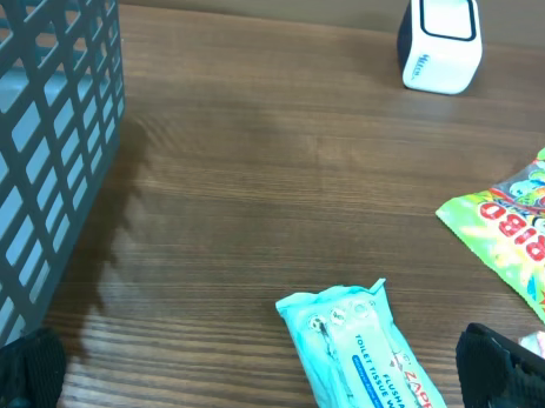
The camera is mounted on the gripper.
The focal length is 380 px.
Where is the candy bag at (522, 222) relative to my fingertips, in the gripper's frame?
Right by 233 millimeters; down by 87 millimeters; forward by 232 millimeters
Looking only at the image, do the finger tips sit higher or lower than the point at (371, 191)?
Lower
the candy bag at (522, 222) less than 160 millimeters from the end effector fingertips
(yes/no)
No
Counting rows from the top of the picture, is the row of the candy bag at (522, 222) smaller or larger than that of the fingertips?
Smaller
